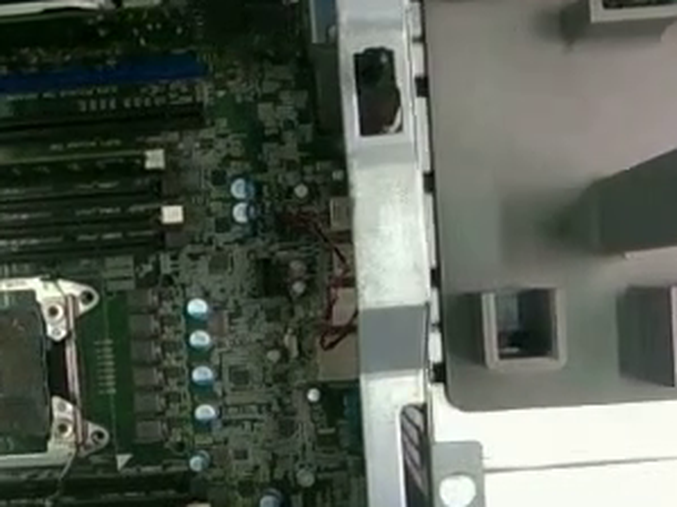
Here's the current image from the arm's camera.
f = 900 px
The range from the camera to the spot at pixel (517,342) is 350 mm.
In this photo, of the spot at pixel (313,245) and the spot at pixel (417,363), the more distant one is the spot at pixel (313,245).
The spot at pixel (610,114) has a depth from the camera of 376 mm.
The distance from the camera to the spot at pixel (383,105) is 209 mm.
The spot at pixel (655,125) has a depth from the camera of 376 mm.
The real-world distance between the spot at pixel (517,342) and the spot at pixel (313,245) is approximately 88 mm.
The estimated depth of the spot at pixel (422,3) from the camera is 380 mm.
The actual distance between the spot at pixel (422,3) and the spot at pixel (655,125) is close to 107 mm.
